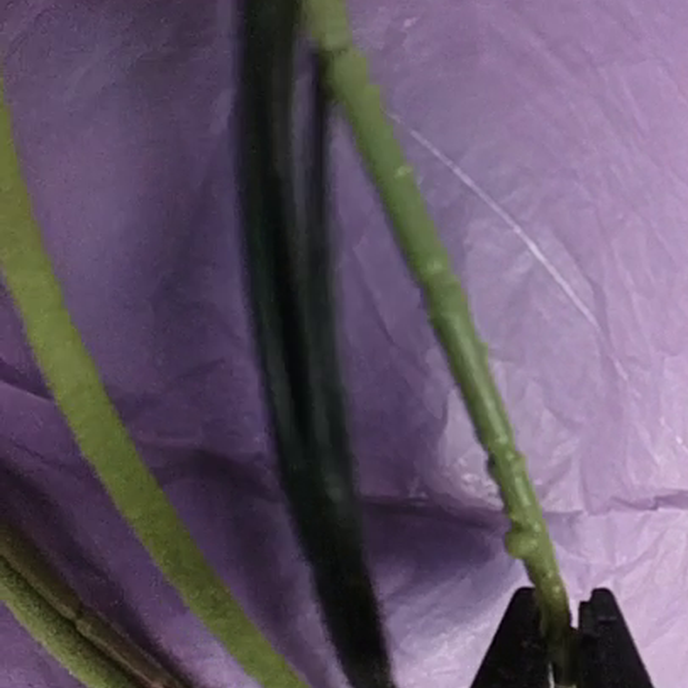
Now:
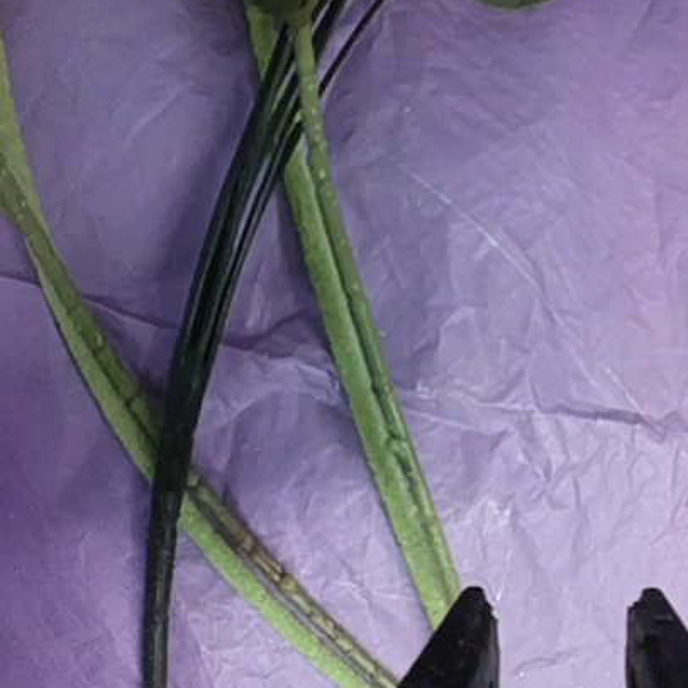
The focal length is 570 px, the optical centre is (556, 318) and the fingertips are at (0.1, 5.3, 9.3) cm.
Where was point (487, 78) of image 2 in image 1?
out of view
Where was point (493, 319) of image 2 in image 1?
[533, 380]
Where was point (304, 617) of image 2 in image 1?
out of view
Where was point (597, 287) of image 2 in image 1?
[676, 320]
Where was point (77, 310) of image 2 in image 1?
out of view
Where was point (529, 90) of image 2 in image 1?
[602, 14]
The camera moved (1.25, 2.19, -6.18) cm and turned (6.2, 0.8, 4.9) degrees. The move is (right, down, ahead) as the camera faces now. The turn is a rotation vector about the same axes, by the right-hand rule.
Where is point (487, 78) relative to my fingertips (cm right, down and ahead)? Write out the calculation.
Same point in image 1: out of view, so can't triangulate
Estimated depth ~ 16.8 cm
Right of the camera ~ -2.2 cm
Down from the camera ~ -7.5 cm
Offset = (right, down, depth) - fingertips = (-2.2, -7.5, 16.8) - (0.1, 5.3, 9.3) = (-2.3, -12.8, 7.5) cm
Is that point where the fingertips would close? no
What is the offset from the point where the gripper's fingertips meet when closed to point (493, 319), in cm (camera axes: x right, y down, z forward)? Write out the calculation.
Same point in image 1: (533, 380)
Lens distortion: small
With the camera's turn undone = (533, 380) rotated by (-6.2, -0.8, -4.9) degrees = (533, 446)
Parallax in y = 446 - 319 = 127 px
Pixels from centre = 446 - 318 = 128 px
Depth = (focal length * move down - pixels from centre * move ahead) / parallax = (570 * 2.19 - 128 * (-6.18)) / 127 = (1248.3 - (-791.04)) / 127 = 2039.34 / 127 = 16.1 cm
Right of the camera = (x - centre x) * depth / focal length = (493 - 556) * 16.1 / 570 = -1.8 cm
Down from the camera = (y - centre y) * depth / focal length = (319 - 318) * 16.1 / 570 = 0.0 cm
Offset = (right, down, depth) - fingertips = (-1.8, 0.0, 16.1) - (0.1, 5.3, 9.3) = (-1.9, -5.3, 6.8) cm
Is that point where the fingertips would close? no
